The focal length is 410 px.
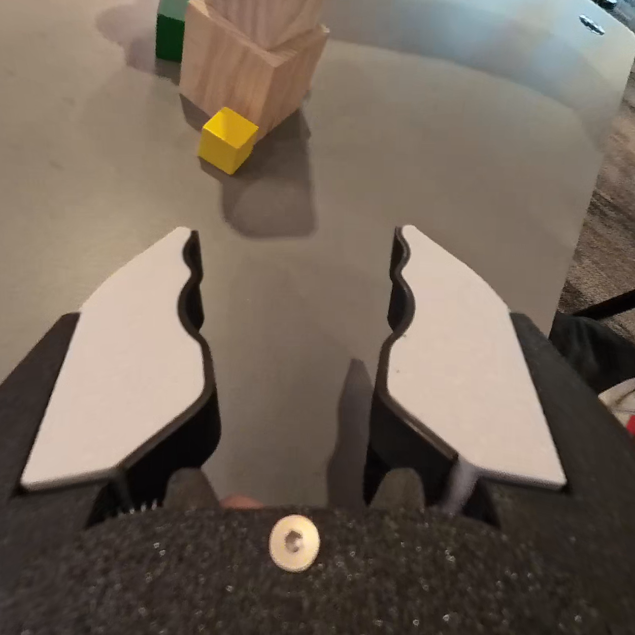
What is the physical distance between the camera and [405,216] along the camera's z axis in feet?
0.756

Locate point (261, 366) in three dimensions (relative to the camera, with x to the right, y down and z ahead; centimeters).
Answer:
(-2.3, 1.8, 17.1)

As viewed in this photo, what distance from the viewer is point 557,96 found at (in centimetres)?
35.4

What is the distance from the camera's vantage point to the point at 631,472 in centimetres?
6.7

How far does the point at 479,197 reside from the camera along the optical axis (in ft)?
0.855

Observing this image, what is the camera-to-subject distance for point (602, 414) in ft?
0.242

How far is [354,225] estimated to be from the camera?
0.215 metres

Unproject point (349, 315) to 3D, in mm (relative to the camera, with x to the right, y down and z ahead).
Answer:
(15, -3, 194)

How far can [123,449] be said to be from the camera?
0.215 feet

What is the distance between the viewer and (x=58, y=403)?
2.80 inches

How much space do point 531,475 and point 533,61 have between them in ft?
1.438

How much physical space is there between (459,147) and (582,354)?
10.35 inches

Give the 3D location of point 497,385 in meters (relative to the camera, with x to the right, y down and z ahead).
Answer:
(0.032, 0.011, 0.077)

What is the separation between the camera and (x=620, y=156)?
1897 millimetres

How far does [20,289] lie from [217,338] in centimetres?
7.4
